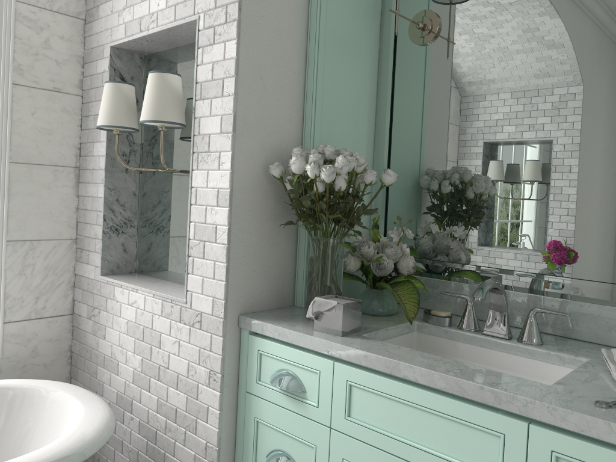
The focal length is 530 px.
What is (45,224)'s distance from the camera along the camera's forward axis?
2609mm

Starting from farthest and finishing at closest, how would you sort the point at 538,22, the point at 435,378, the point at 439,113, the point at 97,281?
the point at 97,281 → the point at 439,113 → the point at 538,22 → the point at 435,378

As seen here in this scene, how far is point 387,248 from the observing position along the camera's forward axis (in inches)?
81.5

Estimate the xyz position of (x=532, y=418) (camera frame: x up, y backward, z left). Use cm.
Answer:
(-51, -130, -55)

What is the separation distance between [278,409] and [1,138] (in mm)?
1763

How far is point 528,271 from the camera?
6.47 feet

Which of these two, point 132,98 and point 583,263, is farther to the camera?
point 132,98

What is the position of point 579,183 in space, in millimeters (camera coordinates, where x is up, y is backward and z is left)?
(89, -1862, -949)

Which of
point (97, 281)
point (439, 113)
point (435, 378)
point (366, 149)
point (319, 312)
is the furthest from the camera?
point (97, 281)

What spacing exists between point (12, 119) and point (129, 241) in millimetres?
772

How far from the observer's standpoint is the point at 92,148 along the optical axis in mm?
2623

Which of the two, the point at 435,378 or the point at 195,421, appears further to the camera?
the point at 195,421

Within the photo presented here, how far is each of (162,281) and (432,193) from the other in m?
1.28

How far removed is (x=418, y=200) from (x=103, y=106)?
4.67 ft

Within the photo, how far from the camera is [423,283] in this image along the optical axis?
225 centimetres

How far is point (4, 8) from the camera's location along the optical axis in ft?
7.96

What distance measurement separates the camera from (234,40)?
1906mm

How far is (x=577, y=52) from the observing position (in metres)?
1.87

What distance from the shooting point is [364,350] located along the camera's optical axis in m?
1.59

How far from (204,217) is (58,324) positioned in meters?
1.23

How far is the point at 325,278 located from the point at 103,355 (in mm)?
1273

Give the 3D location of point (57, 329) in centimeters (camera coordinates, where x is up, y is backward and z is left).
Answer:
(-61, -268, 126)
